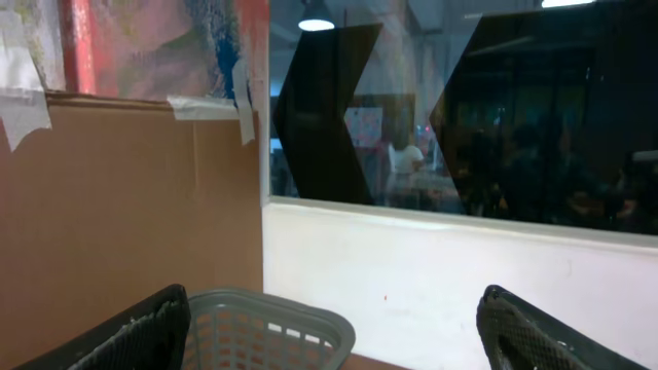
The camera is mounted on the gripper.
**Please determine whether the spot at (217, 141) is closer to the camera than the spot at (68, 308). True or false?**
False.

**Find out if the spot at (572, 165) is farther than 44 inches from the camera
True or false?**
False.

**How far is the spot at (573, 256) from where the picture was taken in inches? Just the number.**
25.2

**What is the depth value of the spot at (391, 159) in inches? Just the number.**
31.0

**Distance of the spot at (640, 194) relative to the spot at (391, 159) in inches? Just the number.**
18.7

**distance camera the spot at (635, 168)
Measure in inches. Just the number.**
24.2

